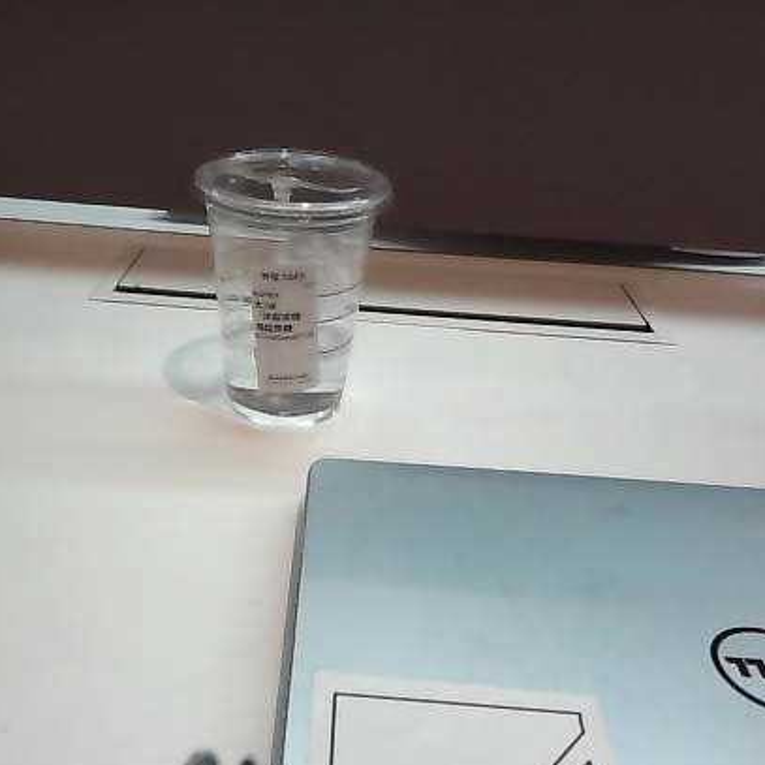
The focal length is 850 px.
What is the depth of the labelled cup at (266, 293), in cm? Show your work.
True size ~ 13.7 cm
Opposite edges: (238, 410), (301, 151)
Apparent size = sqrt((301 - 238)**2 + (410 - 151)**2) = 267 px
Distance = focal length * true size / apparent size = 850 * 13.7 / 267 = 43.6 cm
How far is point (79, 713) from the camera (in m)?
0.284
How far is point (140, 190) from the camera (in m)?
0.691
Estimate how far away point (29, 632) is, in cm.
31.4
